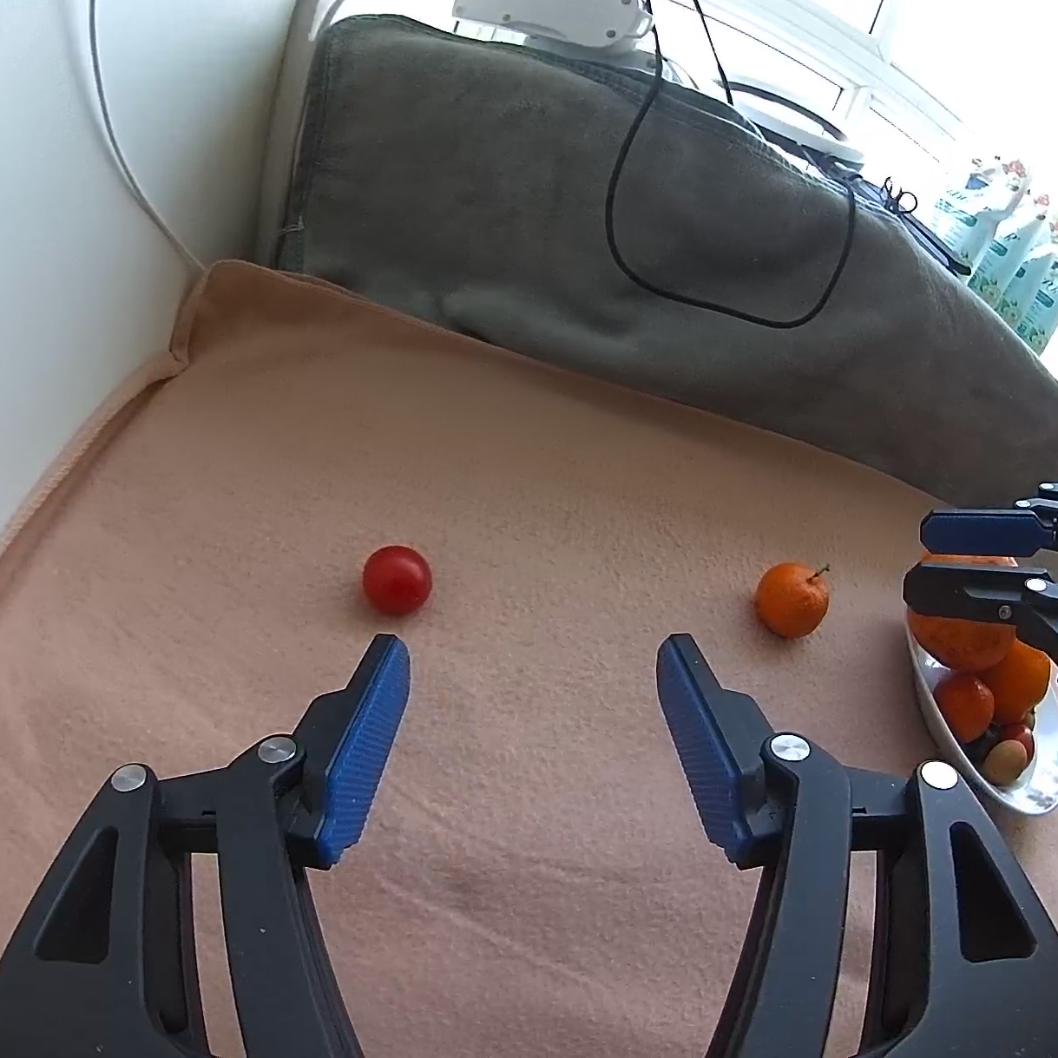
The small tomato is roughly 2.5 cm across.
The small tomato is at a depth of 17.9 cm.
